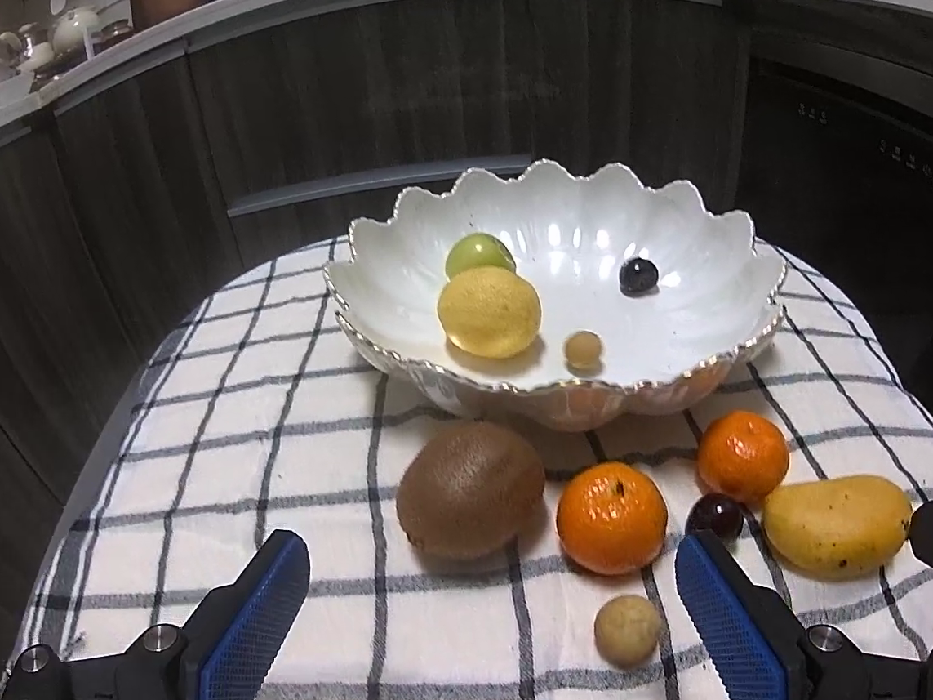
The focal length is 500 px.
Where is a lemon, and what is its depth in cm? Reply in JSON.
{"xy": [490, 313], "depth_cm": 27.2}
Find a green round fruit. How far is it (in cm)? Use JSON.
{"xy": [477, 250], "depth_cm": 32.6}
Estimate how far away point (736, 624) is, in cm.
7.7
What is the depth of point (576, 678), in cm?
17.0
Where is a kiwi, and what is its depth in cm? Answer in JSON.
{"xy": [473, 486], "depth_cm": 19.1}
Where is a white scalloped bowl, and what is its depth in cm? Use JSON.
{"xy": [672, 342], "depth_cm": 30.8}
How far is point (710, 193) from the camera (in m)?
0.882
